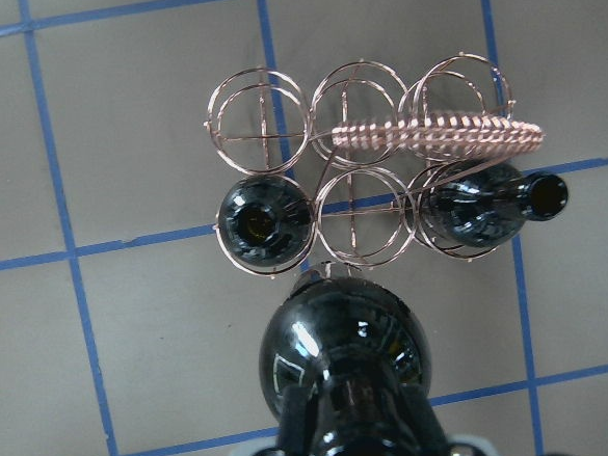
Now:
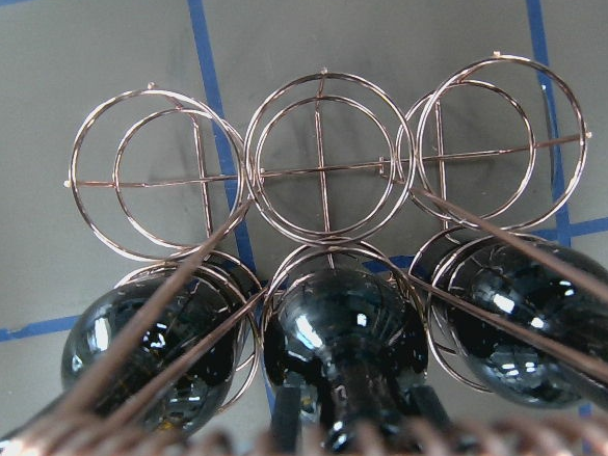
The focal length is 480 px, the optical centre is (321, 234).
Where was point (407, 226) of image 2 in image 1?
[404, 172]
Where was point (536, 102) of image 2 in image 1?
[489, 88]
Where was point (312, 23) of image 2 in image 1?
[341, 32]
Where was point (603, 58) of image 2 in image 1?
[534, 60]
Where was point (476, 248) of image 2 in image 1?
[449, 167]
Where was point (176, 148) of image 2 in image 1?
[247, 115]
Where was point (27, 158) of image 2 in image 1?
[143, 119]
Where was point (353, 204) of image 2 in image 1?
[367, 155]
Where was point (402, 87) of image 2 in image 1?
[401, 77]
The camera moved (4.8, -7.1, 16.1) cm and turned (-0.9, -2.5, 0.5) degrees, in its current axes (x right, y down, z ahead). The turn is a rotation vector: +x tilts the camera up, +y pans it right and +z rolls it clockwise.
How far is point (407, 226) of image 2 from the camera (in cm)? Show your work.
In image 1: (404, 172)
Lens distortion: small
Corrected for the turn = (404, 172) rotated by (0.9, 2.5, -0.5) degrees = (425, 163)
Parallax in y = 163 - 226 = -63 px
Pixels from centre = 163 - 234 = -71 px
Depth = (focal length · move down - pixels from centre · move ahead) / parallax = (480 · (-7.1) - (-71) · 16.1) / (-63) = (-3408 - (-1143.1)) / (-63) = -2264.9 / (-63) = 36.0 cm
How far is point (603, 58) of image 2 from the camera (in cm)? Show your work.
In image 1: (534, 60)
Lens distortion: small
Corrected for the turn = (534, 60) rotated by (0.9, 2.5, -0.5) degrees = (559, 46)
Parallax in x = 559 - 603 = -44 px
Pixels from centre = 559 - 321 = 238 px
Depth = (focal length · move right - pixels from centre · move ahead) / parallax = (480 · 4.8 - 238 · 16.1) / (-44) = (2304 - 3831.8) / (-44) = -1527.8 / (-44) = 34.7 cm
